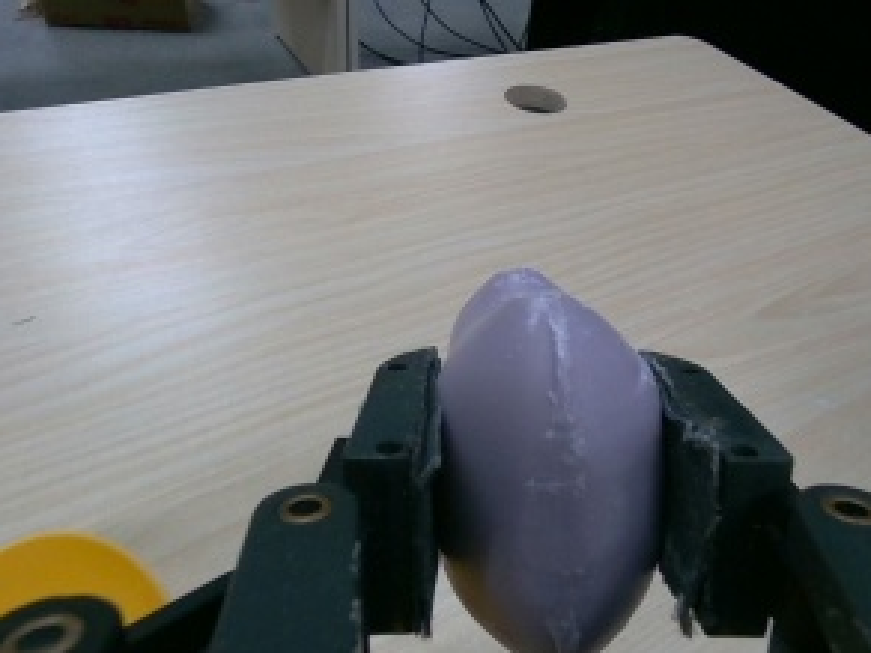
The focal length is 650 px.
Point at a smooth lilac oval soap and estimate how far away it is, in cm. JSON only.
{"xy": [550, 490], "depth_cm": 7.6}
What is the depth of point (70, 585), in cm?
16.7
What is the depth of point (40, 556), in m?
0.168
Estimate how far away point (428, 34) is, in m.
2.334
